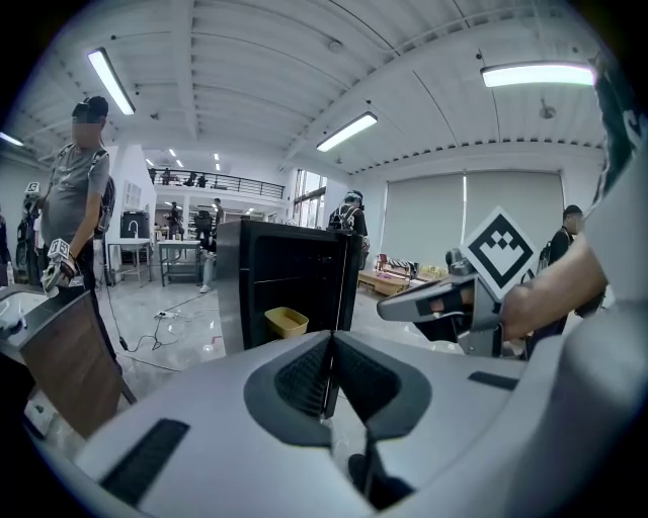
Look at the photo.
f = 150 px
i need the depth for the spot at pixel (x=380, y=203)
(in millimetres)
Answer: About 3412 millimetres.
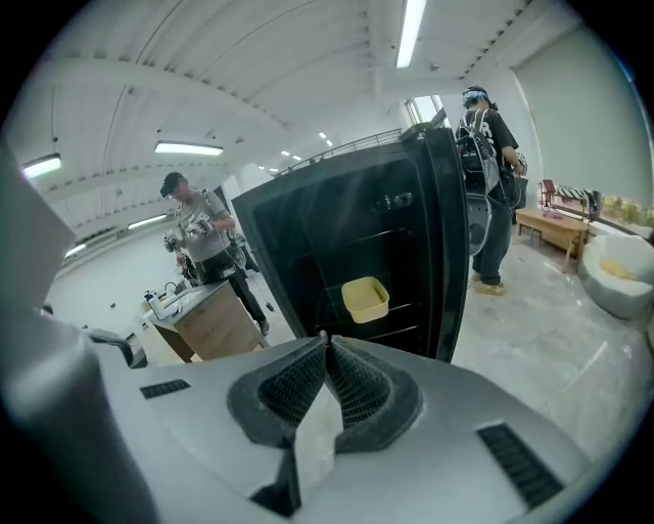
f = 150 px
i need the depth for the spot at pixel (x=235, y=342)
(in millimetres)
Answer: About 922 millimetres.
